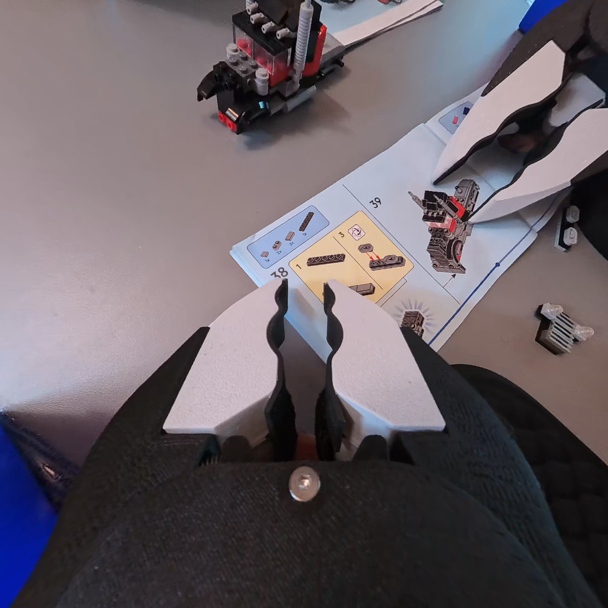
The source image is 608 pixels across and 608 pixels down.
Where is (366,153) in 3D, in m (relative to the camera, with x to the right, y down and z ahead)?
(0.047, -0.114, 0.198)

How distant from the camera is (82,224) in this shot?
0.144 metres

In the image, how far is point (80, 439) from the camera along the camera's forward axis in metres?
0.116

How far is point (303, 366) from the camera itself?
0.470 ft

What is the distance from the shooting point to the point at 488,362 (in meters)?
0.165

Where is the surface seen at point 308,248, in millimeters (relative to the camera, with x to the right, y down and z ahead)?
(3, -35, 165)

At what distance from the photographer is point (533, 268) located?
0.195 metres

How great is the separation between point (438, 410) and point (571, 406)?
0.172 meters

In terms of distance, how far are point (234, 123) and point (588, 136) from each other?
21.2cm

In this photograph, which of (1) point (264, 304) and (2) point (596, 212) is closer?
(1) point (264, 304)

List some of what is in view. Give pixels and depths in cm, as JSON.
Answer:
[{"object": "open instruction booklet", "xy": [394, 205], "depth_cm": 18.8}, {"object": "grey table", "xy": [94, 198], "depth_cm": 14.9}, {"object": "part-built truck", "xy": [264, 62], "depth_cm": 15.7}, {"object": "small grille sub-assembly", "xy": [560, 327], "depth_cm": 17.2}]

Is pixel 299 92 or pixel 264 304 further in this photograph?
pixel 299 92

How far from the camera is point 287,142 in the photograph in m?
0.187

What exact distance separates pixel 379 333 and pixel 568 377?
17.3 cm

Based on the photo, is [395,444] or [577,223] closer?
[395,444]

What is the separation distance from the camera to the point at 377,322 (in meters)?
0.096

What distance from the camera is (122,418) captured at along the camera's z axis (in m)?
0.066

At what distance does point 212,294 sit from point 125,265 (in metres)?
0.047
